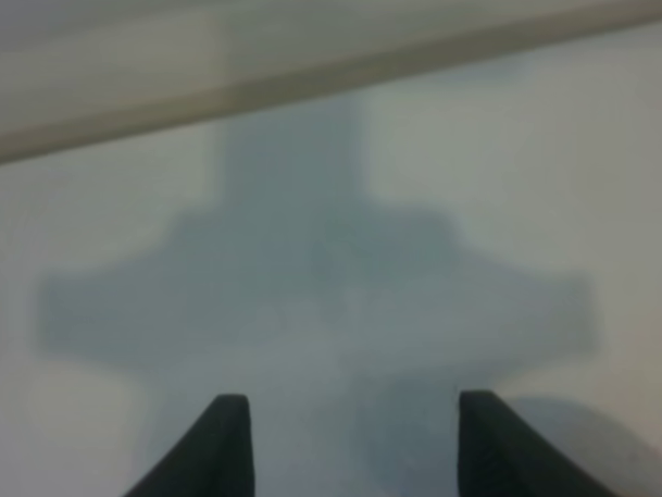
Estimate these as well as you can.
(1) How far is the surface at x=660, y=292 from me, looking through this camera in inches?
Solution: Approx. 9.0 in
(2) Would the surface at x=185, y=418 be farther from the viewpoint than the surface at x=586, y=22? (yes/no)
Solution: No
(3) How far away from the viewer does the surface at x=356, y=420 sit in inches?
Solution: Approx. 8.8 in
(4) What is the Euclidean distance between the surface at x=660, y=292 and the surface at x=566, y=270 in inches?
Solution: Approx. 1.2 in
(5) I want to know how far the surface at x=566, y=270 is from the camera. (Unit: inches)
Solution: Approx. 9.1 in
(6) Need depth of the surface at x=97, y=471 from the camera. (Unit: inches)
Solution: Approx. 8.8 in
(7) What is the distance between the surface at x=185, y=418 and the surface at x=284, y=149, measured point to point in inches?
Solution: Approx. 4.1 in
